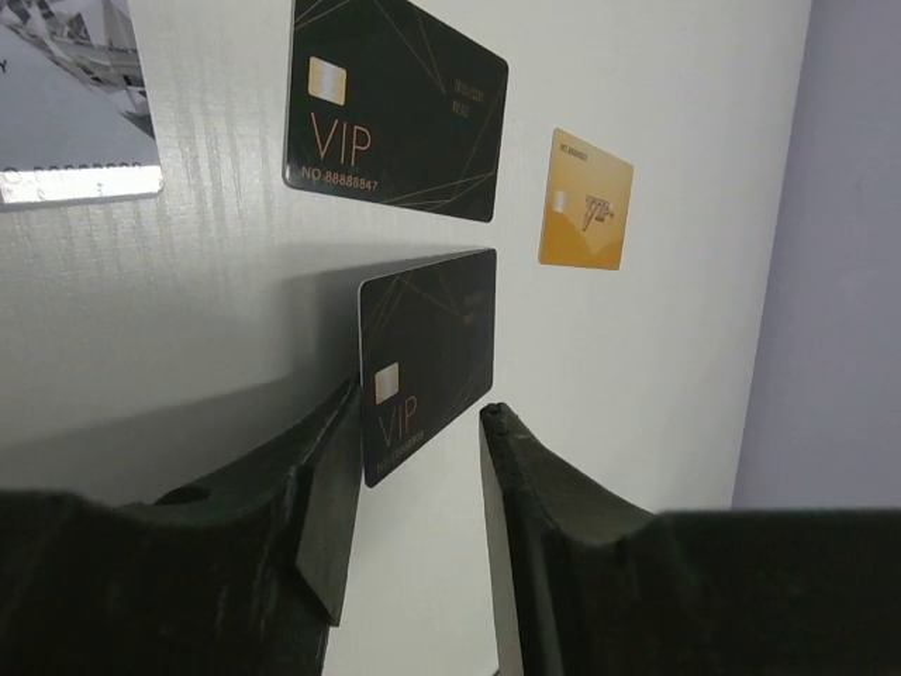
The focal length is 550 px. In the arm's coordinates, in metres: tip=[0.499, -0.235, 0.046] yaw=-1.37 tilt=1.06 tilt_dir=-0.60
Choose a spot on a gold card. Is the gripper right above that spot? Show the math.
Gold card: pixel (589, 183)
Going straight down, the gripper lands at: (402, 406)
Error right in the picture ~ 0.132 m
Error up in the picture ~ 0.067 m
Picture right, in the arm's axes = (cos(yaw), sin(yaw)) = (cos(-1.37), sin(-1.37)) = (0.199, -0.980)
Picture up, in the arm's axes = (-sin(yaw), cos(yaw)) = (0.980, 0.199)
Move = error right * picture right + error up * picture up = 0.132 * (0.199, -0.980) + 0.067 * (0.980, 0.199) = (0.092, -0.116) m
Goal = tip + move = (0.499, -0.235) + (0.092, -0.116) = (0.591, -0.351) m
Distance to move = sqrt(0.092**2 + (-0.116)**2) = 0.148 m
Lined up (within 0.02 m)? 0.148 >= 0.02, so no
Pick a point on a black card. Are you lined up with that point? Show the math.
Black card: pixel (396, 99)
Going straight down, the gripper lands at: (402, 406)
Error right in the picture ~ 0.009 m
Error up in the picture ~ 0.083 m
Picture right, in the arm's axes = (cos(yaw), sin(yaw)) = (cos(-1.37), sin(-1.37)) = (0.199, -0.980)
Picture up, in the arm's axes = (-sin(yaw), cos(yaw)) = (0.980, 0.199)
Move = error right * picture right + error up * picture up = 0.009 * (0.199, -0.980) + 0.083 * (0.980, 0.199) = (0.083, 0.008) m
Goal = tip + move = (0.499, -0.235) + (0.083, 0.008) = (0.582, -0.227) m
Distance to move = sqrt(0.083**2 + 0.008**2) = 0.083 m
Lined up (within 0.02 m)? 0.083 >= 0.02, so no
